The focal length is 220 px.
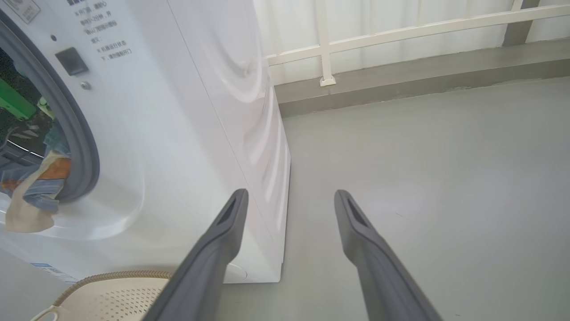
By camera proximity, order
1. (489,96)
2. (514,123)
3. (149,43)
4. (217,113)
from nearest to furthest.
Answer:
(149,43) < (217,113) < (514,123) < (489,96)

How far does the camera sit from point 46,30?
0.175 meters

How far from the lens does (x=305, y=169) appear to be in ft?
2.259

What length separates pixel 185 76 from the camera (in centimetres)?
19.5

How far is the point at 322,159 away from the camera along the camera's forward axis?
0.706 m

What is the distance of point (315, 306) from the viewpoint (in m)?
0.399

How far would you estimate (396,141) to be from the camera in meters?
0.689

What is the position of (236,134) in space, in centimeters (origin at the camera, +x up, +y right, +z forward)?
(5.9, -6.6, 29.6)

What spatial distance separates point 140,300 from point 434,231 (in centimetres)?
60.5

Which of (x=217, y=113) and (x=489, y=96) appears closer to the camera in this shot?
(x=217, y=113)

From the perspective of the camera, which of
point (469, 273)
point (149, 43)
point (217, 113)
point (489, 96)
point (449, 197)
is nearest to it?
point (149, 43)

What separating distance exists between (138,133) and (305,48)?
862mm

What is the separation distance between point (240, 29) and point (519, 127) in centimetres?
79.8

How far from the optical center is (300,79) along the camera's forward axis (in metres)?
1.028

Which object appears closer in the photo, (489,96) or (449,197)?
(449,197)

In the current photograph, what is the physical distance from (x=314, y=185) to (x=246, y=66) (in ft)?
1.188

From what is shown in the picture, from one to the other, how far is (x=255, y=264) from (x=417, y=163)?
19.94 inches

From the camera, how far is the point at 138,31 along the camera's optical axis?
152 millimetres

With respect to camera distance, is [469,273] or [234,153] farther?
[469,273]

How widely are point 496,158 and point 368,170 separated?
319 millimetres

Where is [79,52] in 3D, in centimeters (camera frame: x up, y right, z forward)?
(10.8, -17.6, 18.0)

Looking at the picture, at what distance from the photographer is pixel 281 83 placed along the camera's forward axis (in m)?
1.048

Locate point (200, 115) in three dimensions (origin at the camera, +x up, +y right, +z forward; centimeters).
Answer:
(6.1, -8.3, 21.5)
